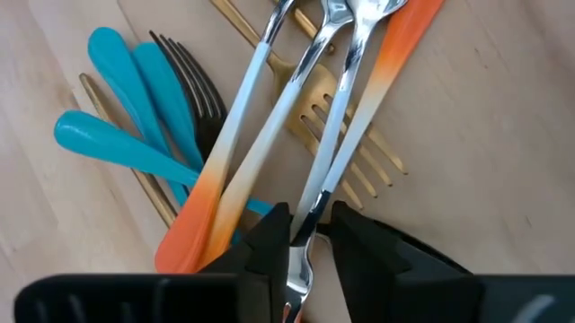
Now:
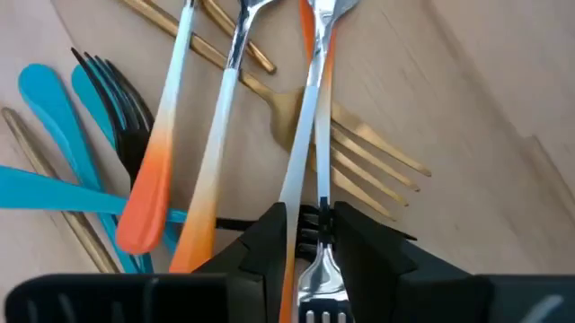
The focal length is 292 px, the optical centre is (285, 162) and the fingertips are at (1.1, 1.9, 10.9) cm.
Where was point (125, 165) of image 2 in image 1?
[197, 145]
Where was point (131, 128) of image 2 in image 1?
[206, 115]
